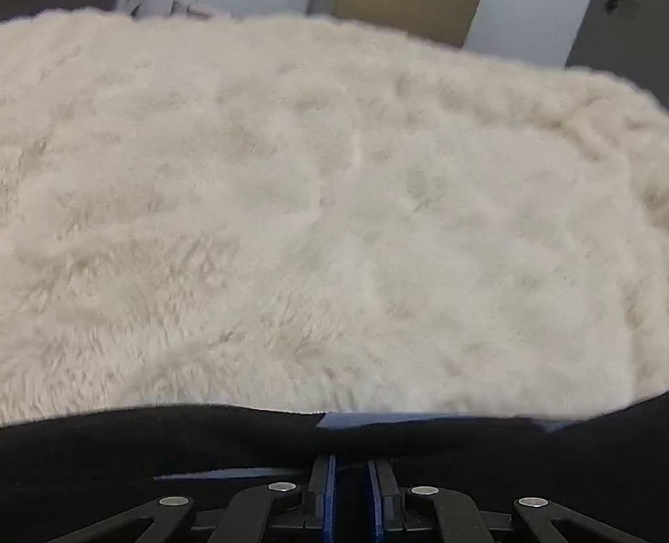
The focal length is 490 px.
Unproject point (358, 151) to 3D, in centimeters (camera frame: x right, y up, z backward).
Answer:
(1.6, 8.7, -34.9)

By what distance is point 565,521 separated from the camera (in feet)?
0.253

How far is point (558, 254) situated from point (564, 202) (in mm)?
99

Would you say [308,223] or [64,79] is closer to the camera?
[308,223]

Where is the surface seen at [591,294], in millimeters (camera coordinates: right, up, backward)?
(157, -9, -275)

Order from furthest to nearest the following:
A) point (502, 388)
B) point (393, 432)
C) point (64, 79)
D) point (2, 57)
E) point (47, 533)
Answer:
point (2, 57)
point (64, 79)
point (502, 388)
point (393, 432)
point (47, 533)

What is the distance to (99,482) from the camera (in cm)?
11.6

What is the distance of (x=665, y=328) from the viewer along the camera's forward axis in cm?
26.4

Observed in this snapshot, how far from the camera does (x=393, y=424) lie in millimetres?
141

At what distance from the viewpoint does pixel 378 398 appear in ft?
0.577

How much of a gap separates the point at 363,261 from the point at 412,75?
0.323 m

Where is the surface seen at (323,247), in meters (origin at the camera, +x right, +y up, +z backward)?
(-0.006, 0.012, -0.251)

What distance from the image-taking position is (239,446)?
129 mm

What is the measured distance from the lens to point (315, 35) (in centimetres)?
62.9

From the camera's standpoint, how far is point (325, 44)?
569 mm

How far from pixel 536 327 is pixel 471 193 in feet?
0.440

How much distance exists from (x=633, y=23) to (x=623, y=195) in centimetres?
178.8

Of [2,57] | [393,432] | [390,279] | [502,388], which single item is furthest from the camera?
[2,57]

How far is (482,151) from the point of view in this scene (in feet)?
1.377

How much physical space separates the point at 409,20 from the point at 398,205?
107.0cm

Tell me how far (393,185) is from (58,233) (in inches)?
8.06

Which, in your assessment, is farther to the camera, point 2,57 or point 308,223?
point 2,57

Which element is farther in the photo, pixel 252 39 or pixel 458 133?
pixel 252 39
